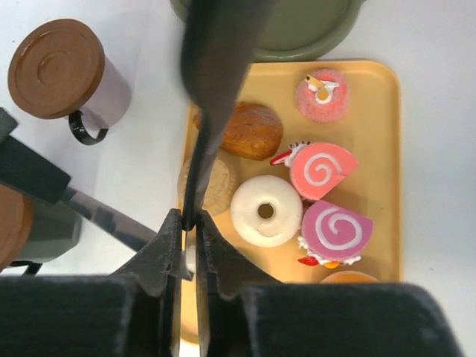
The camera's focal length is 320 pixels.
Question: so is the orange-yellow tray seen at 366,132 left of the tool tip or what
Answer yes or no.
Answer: No

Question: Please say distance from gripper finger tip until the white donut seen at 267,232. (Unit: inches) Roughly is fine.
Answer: 7

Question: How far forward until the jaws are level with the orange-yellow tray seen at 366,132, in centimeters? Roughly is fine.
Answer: 16

